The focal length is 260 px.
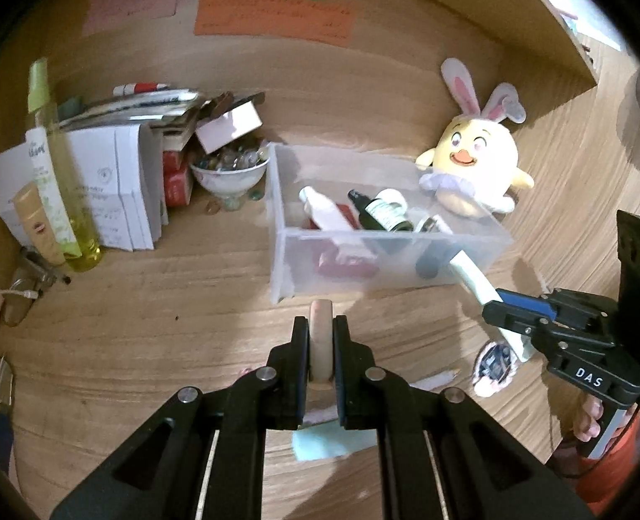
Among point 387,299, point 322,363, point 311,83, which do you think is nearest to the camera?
point 322,363

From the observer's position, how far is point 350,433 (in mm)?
134

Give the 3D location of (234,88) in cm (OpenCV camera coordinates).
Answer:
(-11.5, -23.1, 27.4)

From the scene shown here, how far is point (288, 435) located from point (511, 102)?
55.5 centimetres

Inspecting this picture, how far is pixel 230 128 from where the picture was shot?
0.25 meters

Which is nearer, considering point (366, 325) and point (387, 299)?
point (366, 325)

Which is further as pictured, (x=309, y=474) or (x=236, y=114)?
(x=236, y=114)

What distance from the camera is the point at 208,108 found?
0.26 metres

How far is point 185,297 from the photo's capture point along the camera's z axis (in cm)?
19.9

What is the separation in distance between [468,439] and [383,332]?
0.555 ft

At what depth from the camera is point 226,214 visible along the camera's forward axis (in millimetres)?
287

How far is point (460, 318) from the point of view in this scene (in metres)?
0.23

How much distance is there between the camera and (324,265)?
0.20m

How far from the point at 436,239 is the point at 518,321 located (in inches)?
3.77

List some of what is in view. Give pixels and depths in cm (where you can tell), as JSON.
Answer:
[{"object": "bowl", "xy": [228, 173], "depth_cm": 25.6}, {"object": "clear plastic bin", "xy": [280, 256]}]

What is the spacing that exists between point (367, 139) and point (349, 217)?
178 mm

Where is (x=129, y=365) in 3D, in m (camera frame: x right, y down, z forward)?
(-0.146, 0.081, 0.143)

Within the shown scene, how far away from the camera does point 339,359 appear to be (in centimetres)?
8.5
